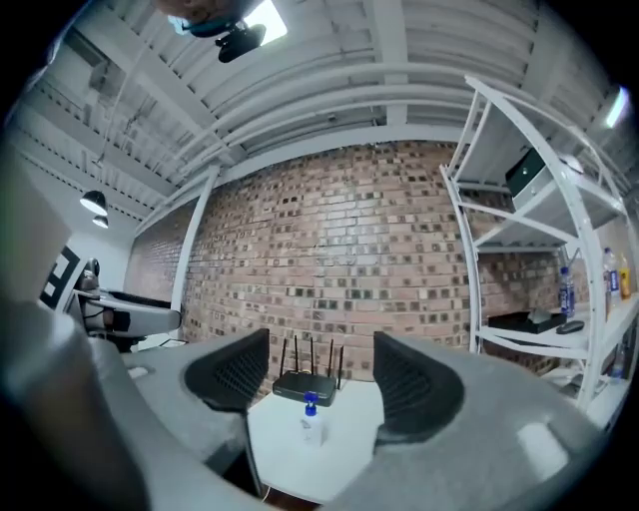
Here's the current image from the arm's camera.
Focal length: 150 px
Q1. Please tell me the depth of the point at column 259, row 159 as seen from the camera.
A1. 140.7 cm

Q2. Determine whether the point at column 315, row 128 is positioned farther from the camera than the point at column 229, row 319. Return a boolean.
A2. True

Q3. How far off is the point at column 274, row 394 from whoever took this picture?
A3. 47.9 cm

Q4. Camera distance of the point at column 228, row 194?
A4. 139.9 cm

